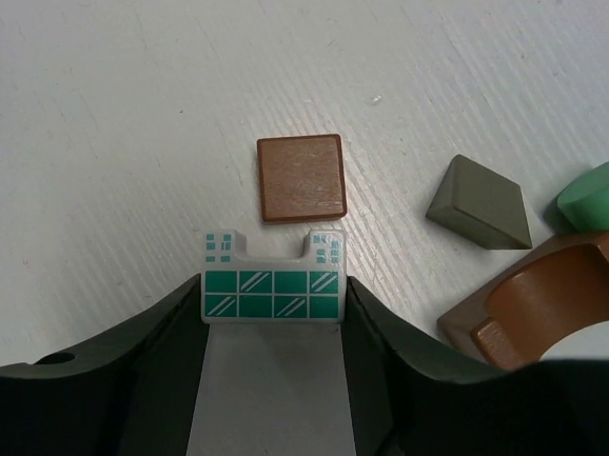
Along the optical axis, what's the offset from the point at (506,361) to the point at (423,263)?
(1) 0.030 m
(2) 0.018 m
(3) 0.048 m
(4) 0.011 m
(1)
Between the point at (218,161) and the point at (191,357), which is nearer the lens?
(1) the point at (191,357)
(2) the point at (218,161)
(1)
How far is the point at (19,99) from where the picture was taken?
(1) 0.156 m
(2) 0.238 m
(1)
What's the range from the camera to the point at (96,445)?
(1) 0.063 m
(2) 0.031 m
(1)
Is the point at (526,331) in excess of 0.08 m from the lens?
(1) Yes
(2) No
(1)
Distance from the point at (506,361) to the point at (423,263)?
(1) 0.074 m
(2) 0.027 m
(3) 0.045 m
(3)
